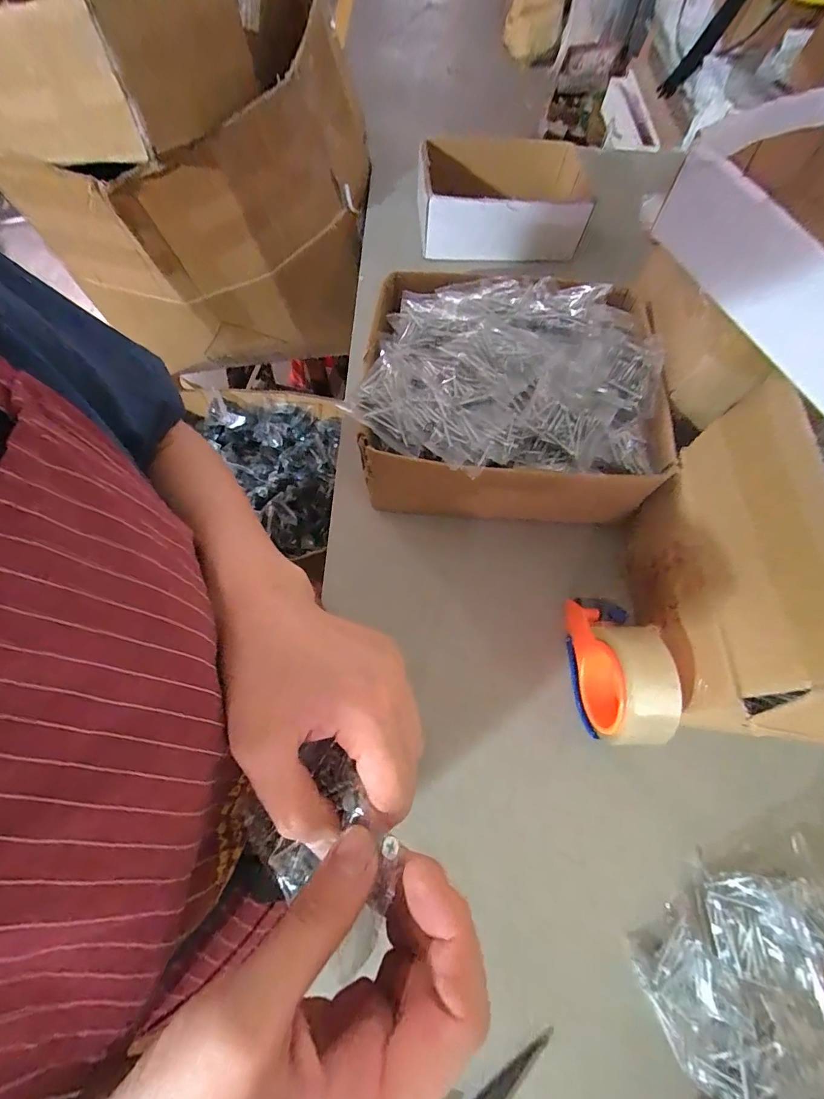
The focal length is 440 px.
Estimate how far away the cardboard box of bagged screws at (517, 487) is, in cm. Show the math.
Edges: (357, 432), (673, 432)
Actual size ≈ 36.1 cm
Size in pixels = 673 − 357 = 316 px
Depth = focal length × actual size / size in pixels = 440 × 36.1 / 316 = 50.3 cm
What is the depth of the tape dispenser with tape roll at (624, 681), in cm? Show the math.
Edges: (617, 606), (617, 745)
Actual size ≈ 13.0 cm
Size in pixels = 745 − 606 = 139 px
Depth = focal length × actual size / size in pixels = 440 × 13.0 / 139 = 41.2 cm
